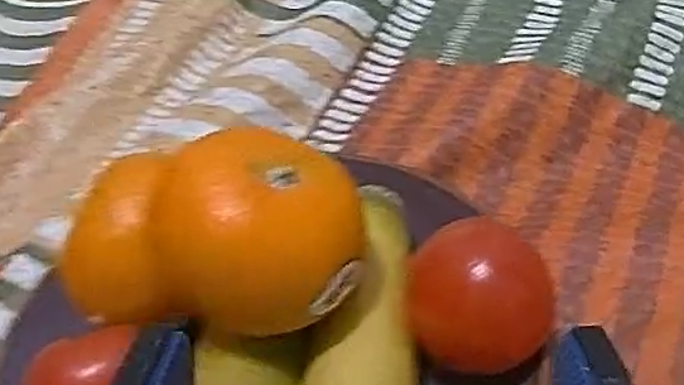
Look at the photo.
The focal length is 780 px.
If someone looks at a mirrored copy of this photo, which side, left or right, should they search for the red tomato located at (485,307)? left
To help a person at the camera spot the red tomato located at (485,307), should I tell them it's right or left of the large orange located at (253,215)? right
